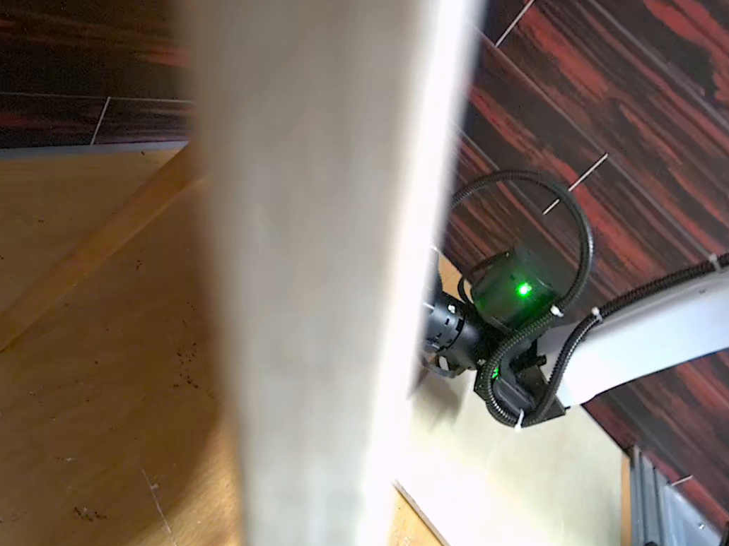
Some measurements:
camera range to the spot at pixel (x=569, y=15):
72 cm
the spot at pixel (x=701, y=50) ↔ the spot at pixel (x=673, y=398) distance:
46 cm
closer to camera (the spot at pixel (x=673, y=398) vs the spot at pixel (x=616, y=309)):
the spot at pixel (x=616, y=309)
